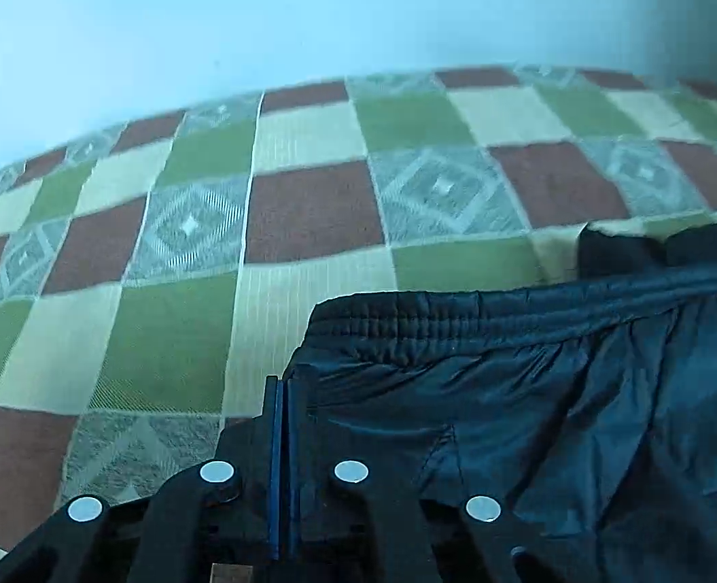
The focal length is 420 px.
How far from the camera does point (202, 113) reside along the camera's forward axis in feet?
1.350

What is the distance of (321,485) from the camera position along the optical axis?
0.256ft

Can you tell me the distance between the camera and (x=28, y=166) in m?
0.429

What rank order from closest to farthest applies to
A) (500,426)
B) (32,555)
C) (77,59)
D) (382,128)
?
(32,555), (500,426), (382,128), (77,59)

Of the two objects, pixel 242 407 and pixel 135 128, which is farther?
pixel 135 128

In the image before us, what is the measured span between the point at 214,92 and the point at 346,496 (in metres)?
0.530

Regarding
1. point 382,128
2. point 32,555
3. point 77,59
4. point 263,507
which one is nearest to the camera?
point 32,555

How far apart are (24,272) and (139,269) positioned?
13.6 centimetres

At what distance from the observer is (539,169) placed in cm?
28.8

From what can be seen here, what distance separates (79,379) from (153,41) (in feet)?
1.428

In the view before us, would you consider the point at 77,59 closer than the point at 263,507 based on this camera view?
No

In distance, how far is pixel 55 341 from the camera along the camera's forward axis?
0.228m

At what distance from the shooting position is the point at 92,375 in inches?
8.22

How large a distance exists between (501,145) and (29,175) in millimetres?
545

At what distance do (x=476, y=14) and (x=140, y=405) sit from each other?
0.550 meters

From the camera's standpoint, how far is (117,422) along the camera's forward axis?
0.189 metres

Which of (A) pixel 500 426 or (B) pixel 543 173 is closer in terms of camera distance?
(A) pixel 500 426

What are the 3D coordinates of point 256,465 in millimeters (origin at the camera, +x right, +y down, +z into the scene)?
(-21, 37, 82)

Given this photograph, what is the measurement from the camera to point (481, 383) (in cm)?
17.4

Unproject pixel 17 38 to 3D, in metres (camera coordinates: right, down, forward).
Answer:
(-0.451, -0.360, 0.353)

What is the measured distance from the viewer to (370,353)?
177 mm

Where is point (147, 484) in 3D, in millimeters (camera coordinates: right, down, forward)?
(-98, 94, 168)

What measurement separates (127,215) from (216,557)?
1.027ft
